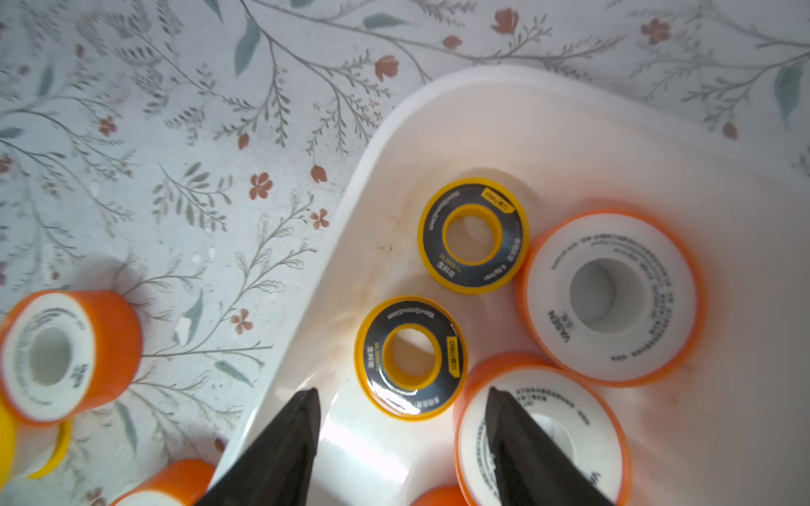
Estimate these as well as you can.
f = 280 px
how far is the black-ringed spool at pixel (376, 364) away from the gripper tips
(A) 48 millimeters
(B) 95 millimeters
(A) 48 millimeters
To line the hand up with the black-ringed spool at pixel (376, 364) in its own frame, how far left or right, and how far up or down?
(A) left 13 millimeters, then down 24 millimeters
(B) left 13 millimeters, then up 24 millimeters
(A) left 13 millimeters, then down 24 millimeters
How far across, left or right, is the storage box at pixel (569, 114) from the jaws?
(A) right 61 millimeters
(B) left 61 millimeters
(A) right 61 millimeters
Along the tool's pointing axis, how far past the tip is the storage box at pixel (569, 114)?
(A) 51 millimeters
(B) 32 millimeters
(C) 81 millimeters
(A) 51 millimeters
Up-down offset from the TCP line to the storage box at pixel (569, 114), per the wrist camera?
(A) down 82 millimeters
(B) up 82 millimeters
(B) up 82 millimeters
